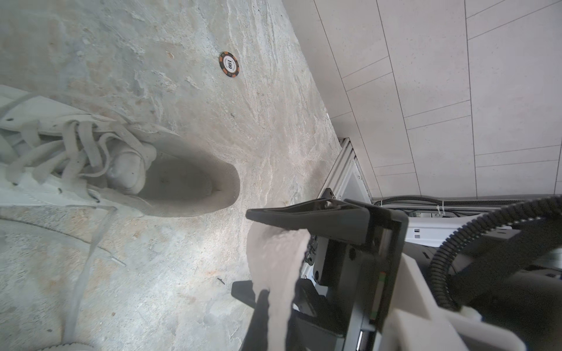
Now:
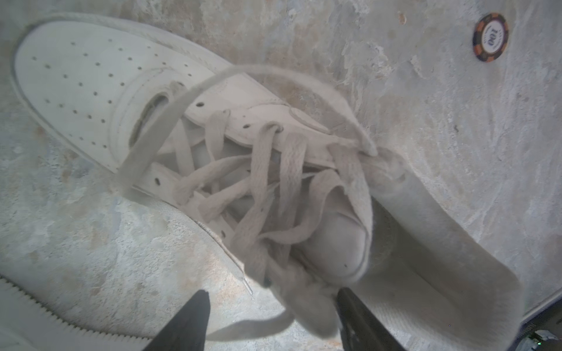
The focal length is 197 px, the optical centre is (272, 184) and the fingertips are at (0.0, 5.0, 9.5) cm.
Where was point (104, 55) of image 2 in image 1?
out of view
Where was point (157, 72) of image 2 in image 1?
out of view
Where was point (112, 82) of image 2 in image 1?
out of view
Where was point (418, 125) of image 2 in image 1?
[208, 117]
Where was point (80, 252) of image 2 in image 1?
out of view
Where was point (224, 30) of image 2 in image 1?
[14, 67]
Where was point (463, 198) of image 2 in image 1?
[253, 153]
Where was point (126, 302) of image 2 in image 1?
out of view
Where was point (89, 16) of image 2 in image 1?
out of view
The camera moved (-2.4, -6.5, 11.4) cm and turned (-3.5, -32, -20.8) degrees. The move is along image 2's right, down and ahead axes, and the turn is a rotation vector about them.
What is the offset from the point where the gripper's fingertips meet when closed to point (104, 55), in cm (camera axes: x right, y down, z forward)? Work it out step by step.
Same point in image 1: out of view, so can't triangulate
Depth by eye ≈ 11.8 cm
Right of the camera ≈ -10.1 cm
Down from the camera ≈ -7.3 cm
From the fingertips = (right, down, depth) − fingertips = (-10.1, -7.3, 11.8) − (0.0, 5.0, 9.5) = (-10.1, -12.3, 2.3) cm
If I closed now, would that point be between the fingertips? no
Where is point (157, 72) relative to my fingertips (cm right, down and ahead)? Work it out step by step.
Same point in image 1: out of view, so can't triangulate
Depth by eye ≈ 12.2 cm
Right of the camera ≈ -7.2 cm
Down from the camera ≈ -6.5 cm
From the fingertips = (right, down, depth) − fingertips = (-7.2, -6.5, 12.2) − (0.0, 5.0, 9.5) = (-7.2, -11.5, 2.7) cm
If I closed now, would that point be between the fingertips? no
